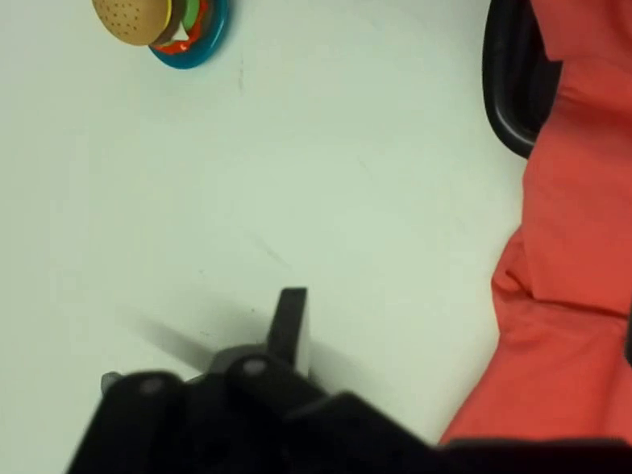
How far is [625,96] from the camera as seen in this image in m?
0.29

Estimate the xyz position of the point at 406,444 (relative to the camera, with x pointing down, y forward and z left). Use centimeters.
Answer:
(3.1, 8.7, -1.4)

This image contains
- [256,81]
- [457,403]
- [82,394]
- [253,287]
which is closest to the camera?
[457,403]

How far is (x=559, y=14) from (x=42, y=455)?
0.70 m

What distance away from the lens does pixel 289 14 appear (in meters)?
0.41

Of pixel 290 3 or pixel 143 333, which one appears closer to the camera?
pixel 290 3

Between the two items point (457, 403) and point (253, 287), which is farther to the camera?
point (253, 287)

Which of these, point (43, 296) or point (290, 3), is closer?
point (290, 3)

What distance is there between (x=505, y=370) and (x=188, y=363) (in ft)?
0.97

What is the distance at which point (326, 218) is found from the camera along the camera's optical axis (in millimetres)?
423

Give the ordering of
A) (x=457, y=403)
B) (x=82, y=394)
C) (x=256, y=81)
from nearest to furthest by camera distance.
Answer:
(x=457, y=403), (x=256, y=81), (x=82, y=394)

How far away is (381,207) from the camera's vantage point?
1.300 ft

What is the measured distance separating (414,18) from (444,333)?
0.661 ft

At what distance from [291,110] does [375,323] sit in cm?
16.3

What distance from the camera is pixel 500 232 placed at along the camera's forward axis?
1.161ft

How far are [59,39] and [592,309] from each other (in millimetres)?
497

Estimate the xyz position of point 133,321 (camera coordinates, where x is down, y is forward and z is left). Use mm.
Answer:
(79, 565, 170)

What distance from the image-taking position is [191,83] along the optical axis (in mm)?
470

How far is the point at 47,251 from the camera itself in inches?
24.52

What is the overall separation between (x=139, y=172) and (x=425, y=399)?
0.31m

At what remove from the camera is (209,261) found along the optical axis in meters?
0.50

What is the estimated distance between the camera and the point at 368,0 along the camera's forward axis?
374 millimetres

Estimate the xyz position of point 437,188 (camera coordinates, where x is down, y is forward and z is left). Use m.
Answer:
(-0.031, 0.371, -0.077)
